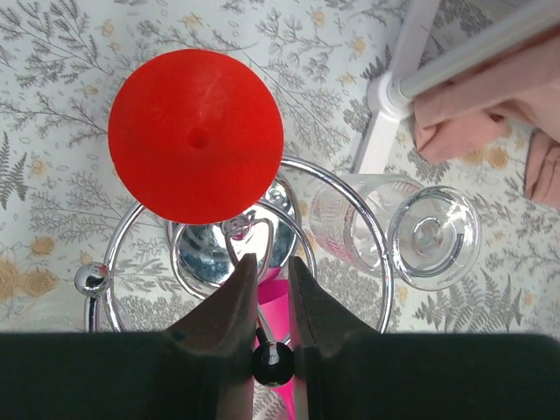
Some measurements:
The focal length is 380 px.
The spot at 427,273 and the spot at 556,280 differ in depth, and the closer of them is the spot at 427,273.
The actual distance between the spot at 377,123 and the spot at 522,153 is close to 22cm.
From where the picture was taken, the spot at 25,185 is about 38cm away.
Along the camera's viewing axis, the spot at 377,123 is 43cm out.
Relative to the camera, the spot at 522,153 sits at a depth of 49cm.
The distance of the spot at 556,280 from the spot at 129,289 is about 54cm.
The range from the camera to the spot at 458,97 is 34cm.
